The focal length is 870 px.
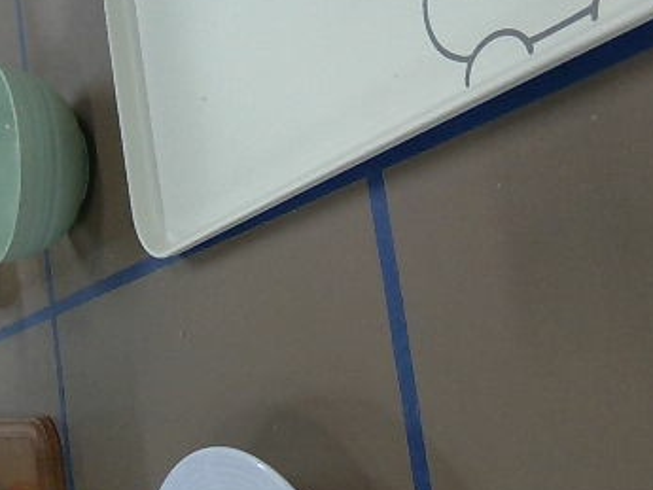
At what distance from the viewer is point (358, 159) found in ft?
1.135

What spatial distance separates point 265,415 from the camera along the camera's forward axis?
43.3 cm

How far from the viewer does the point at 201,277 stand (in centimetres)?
48.0

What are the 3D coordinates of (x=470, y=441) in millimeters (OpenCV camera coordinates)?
(53, 73, 318)

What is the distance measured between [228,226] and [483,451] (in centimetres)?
18.2

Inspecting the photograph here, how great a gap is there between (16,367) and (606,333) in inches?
23.79

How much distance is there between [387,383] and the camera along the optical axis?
1.165 feet

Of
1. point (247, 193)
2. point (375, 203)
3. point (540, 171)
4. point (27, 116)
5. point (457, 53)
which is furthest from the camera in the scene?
point (27, 116)

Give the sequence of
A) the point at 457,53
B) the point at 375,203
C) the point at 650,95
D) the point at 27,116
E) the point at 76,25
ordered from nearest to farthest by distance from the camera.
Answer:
the point at 650,95, the point at 457,53, the point at 375,203, the point at 27,116, the point at 76,25

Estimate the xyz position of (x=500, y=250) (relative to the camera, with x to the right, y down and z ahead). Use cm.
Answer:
(6.1, 0.2, 30.3)

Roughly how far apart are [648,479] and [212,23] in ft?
1.023

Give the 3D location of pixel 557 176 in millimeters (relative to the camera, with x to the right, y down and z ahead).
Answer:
(75, -22, 281)

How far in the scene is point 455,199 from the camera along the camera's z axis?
320 mm

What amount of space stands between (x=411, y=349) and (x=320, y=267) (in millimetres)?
67

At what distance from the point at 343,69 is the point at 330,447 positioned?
0.544 ft

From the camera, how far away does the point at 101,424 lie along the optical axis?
1.990ft

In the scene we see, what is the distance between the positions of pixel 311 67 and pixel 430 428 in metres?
0.165

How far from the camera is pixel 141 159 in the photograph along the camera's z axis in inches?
20.32

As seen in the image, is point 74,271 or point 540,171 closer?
point 540,171

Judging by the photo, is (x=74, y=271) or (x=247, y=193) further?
(x=74, y=271)

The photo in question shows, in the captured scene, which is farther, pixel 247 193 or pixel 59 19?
pixel 59 19

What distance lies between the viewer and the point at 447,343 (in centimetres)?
32.5

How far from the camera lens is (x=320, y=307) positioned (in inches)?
15.38
